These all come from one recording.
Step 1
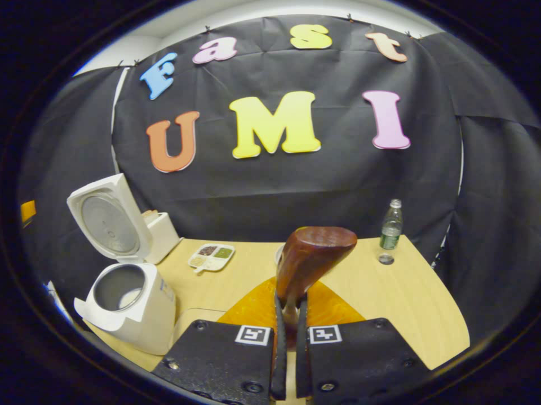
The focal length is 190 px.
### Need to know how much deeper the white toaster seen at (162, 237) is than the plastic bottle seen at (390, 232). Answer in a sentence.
The depth of the white toaster seen at (162, 237) exceeds that of the plastic bottle seen at (390, 232) by 21.4 centimetres.

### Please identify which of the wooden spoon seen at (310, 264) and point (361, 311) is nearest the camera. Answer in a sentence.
Looking at the wooden spoon seen at (310, 264) and point (361, 311), the camera sits closer to the wooden spoon seen at (310, 264).

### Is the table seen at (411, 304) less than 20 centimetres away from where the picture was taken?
no

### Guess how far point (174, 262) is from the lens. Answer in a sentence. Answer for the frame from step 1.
From where the picture was taken, point (174, 262) is about 58.9 centimetres away.

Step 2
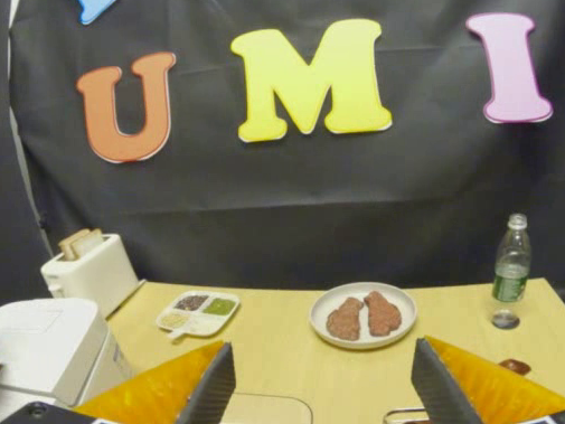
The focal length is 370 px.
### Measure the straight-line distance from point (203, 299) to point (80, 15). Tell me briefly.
From point (203, 299) to point (80, 15) it is 97.0 centimetres.

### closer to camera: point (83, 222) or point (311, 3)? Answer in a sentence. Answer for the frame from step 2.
In the comparison between point (83, 222) and point (311, 3), the closer to the camera is point (311, 3).

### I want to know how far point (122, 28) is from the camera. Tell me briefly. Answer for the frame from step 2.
Along the camera's viewing axis, point (122, 28) is 78.1 centimetres out.

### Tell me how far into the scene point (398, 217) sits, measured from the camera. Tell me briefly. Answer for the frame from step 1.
The camera's distance to point (398, 217) comes out to 40.1 centimetres.

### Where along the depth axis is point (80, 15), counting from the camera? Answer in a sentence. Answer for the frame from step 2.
Seen from the camera, point (80, 15) lies at a depth of 77.6 centimetres.

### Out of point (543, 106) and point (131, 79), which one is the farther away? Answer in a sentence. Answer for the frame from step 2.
Between point (543, 106) and point (131, 79), the object deeper in the scene is point (131, 79).

